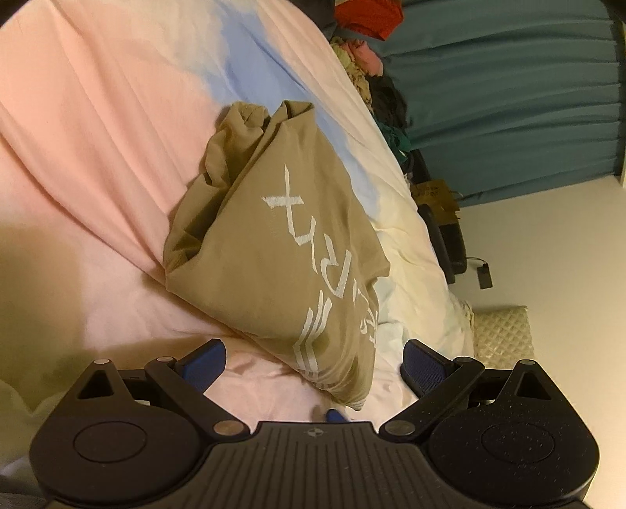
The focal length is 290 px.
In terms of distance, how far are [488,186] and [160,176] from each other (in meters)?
2.326

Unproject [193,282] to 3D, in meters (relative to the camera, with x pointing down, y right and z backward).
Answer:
(0.004, -0.057, -0.127)

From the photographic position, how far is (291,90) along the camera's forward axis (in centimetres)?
30.1

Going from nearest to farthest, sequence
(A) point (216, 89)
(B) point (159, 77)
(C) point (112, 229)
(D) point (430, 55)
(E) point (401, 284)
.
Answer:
1. (C) point (112, 229)
2. (B) point (159, 77)
3. (A) point (216, 89)
4. (E) point (401, 284)
5. (D) point (430, 55)

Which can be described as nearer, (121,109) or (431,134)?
(121,109)

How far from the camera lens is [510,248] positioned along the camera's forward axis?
5.619 ft

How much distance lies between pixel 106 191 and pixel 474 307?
195.2 cm

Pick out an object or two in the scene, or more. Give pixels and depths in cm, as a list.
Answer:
- folded tan T-shirt [282, 251]: 16.1 cm
- teal curtain [509, 98]: 124.6 cm

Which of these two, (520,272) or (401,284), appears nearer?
(401,284)

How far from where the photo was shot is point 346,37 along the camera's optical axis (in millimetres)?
1055

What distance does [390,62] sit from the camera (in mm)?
1234

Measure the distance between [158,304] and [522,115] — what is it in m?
2.094

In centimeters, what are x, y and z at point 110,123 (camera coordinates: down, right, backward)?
(-8.4, -11.6, -11.6)

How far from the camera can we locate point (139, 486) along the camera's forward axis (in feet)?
0.120

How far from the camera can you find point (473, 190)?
76.97 inches

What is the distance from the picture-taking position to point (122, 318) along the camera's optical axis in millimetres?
120

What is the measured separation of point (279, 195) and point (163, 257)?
0.076m

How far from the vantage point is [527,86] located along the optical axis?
1.131m
